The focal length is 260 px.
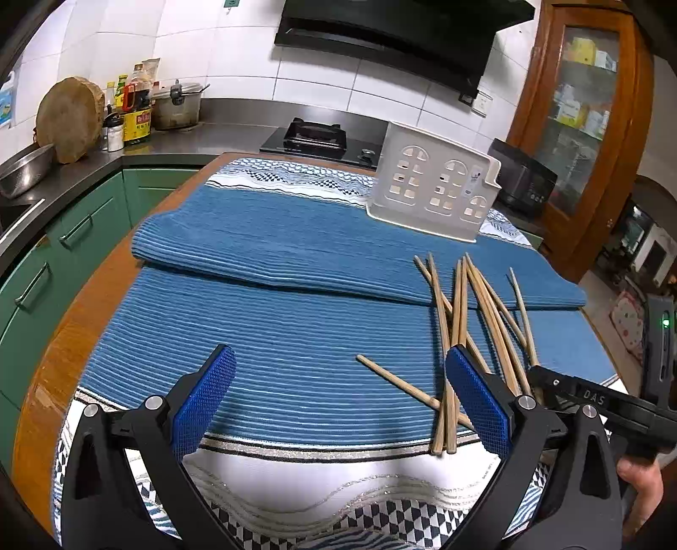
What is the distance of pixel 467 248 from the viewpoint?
0.374 metres

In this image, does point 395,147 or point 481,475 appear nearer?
point 481,475

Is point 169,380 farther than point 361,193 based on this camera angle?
No

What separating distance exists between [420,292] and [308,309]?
4.55 inches

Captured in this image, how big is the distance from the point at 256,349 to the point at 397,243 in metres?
0.225

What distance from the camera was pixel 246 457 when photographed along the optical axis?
0.118 meters

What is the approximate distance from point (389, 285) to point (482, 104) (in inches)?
49.57

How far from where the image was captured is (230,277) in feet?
0.722

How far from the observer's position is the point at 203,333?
17.8 cm

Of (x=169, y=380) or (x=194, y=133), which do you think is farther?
(x=194, y=133)

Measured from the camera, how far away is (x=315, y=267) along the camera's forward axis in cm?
24.6

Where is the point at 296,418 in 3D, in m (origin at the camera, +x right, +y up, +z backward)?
(-0.029, -0.093, -0.148)

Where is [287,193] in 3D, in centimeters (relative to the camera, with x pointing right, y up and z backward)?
(-8.1, 12.2, -38.0)

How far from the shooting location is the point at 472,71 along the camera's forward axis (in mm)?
782

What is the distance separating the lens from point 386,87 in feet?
2.987

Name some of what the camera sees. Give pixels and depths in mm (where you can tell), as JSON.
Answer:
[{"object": "black appliance", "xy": [524, 182], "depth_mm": 751}, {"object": "chopsticks", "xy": [461, 322], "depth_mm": 228}, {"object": "stove", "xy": [315, 131], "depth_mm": 770}, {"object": "steel counter", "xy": [106, 157]}]

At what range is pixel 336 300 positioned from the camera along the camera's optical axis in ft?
0.781

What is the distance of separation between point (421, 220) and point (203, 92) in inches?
44.06
